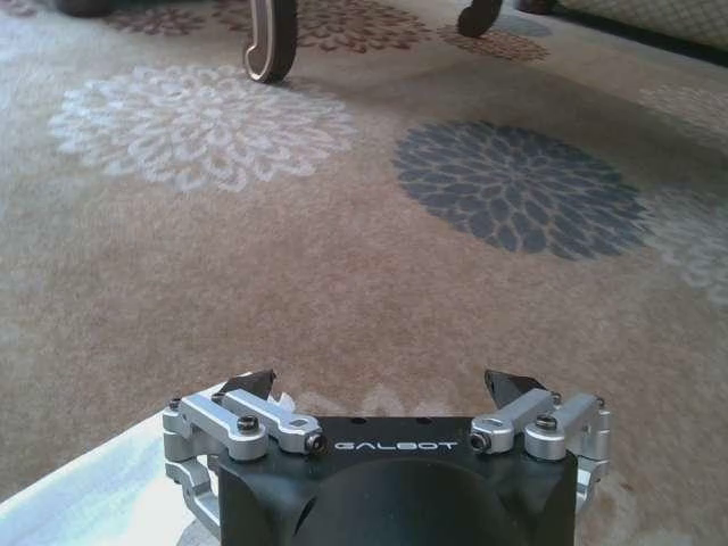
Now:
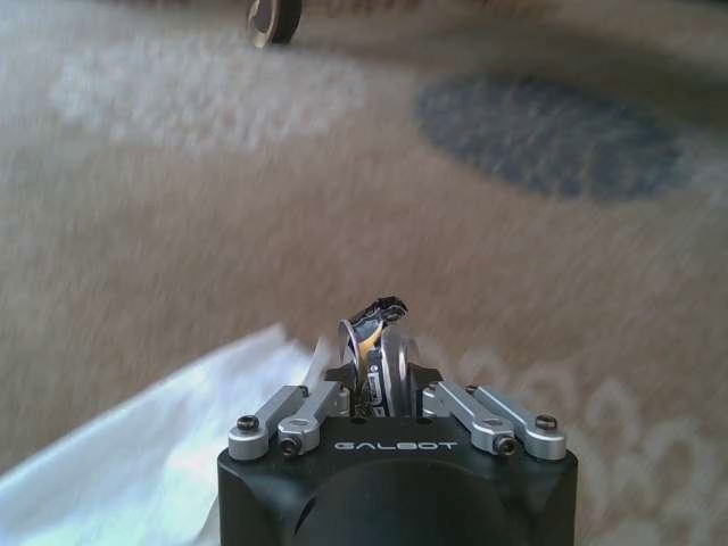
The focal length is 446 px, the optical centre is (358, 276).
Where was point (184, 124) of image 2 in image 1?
[177, 162]
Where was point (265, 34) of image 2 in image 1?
[259, 75]
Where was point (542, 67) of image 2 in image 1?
[520, 117]
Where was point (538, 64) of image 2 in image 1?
[517, 114]
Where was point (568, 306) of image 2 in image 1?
[519, 360]
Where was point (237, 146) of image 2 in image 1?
[225, 187]
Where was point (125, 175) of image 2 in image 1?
[117, 213]
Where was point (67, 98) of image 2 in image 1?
[66, 130]
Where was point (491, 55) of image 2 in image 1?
[474, 102]
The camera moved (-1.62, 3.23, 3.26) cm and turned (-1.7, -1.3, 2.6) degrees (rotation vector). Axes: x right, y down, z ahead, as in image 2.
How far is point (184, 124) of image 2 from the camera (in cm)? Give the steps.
Same point in image 1: (177, 162)
Lens distortion: small
Without the rotation = (177, 162) rotated by (1.7, 1.3, -2.6) degrees = (182, 157)
Disparity in y = 157 − 124 = 33 px
Pixels from centre = 157 − 276 = -119 px
Depth = (focal length × move down − pixels from centre × move ahead) ÷ disparity = (446 × 3.23 − (-119) × 3.26) ÷ 33 = (1440.58 − (-387.94)) ÷ 33 = 1828.52 ÷ 33 = 55.4 cm
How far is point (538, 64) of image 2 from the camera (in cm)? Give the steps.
Same point in image 1: (517, 114)
Lens distortion: small
Without the rotation = (517, 114) rotated by (1.7, 1.3, -2.6) degrees = (522, 90)
Disparity in y = 90 − 64 = 26 px
Pixels from centre = 90 − 276 = -186 px
Depth = (focal length × move down − pixels from centre × move ahead) ÷ disparity = (446 × 3.23 − (-186) × 3.26) ÷ 26 = (1440.58 − (-606.36)) ÷ 26 = 2046.94 ÷ 26 = 78.7 cm
